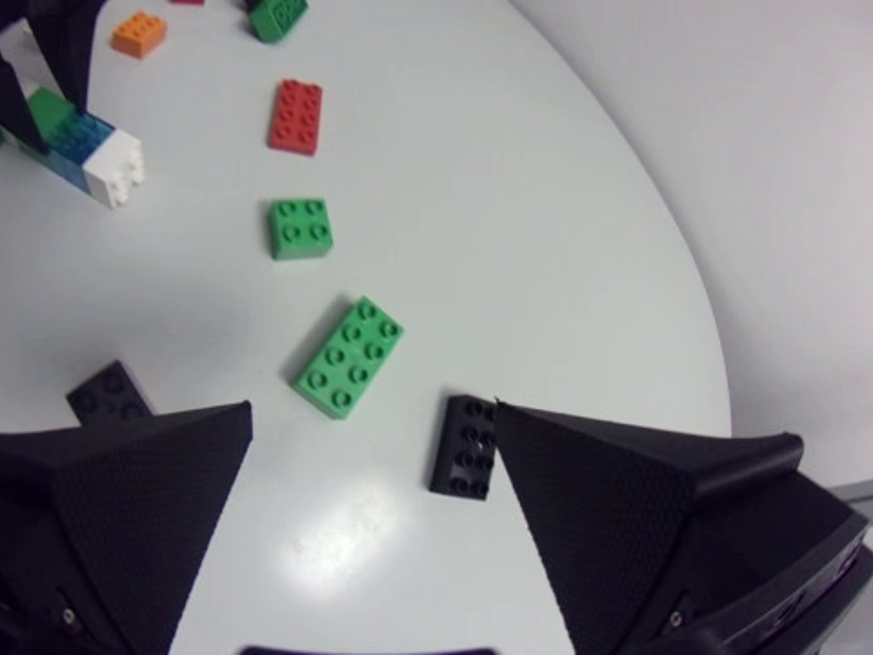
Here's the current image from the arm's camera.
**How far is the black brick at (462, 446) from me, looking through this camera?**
23.2 cm

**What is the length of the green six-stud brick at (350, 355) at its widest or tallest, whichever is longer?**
6.4 cm

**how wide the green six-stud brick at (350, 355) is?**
3.1 cm

